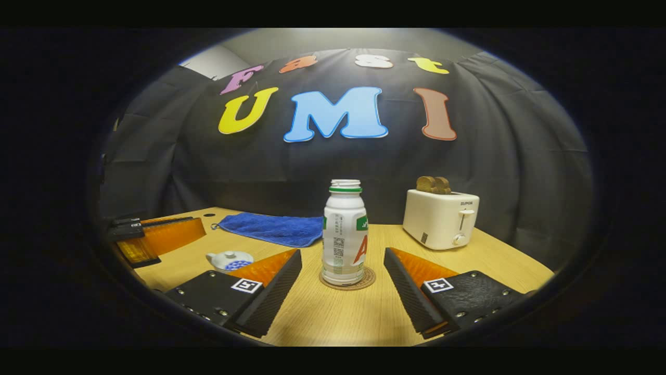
> Could you check if point (x=360, y=275) is closer to the camera than 400 mm?
Yes
> Need depth of the table located at (x=333, y=317) from the camera. I need it in mm. Leave out the unit.
157
> how far is the white toaster located at (x=442, y=219) from point (x=445, y=276) in real life
I need it in mm. Leave out the unit.
267
